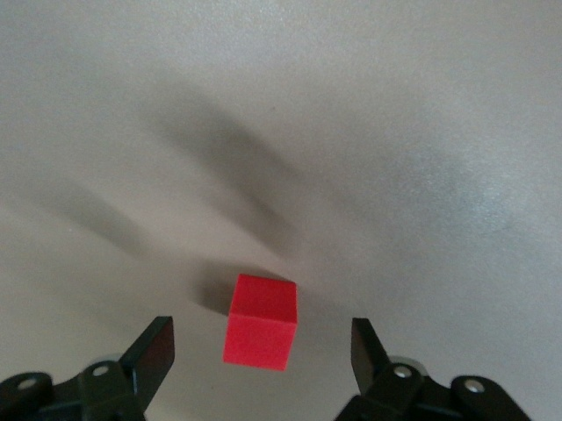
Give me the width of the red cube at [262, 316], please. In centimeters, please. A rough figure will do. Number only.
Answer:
3
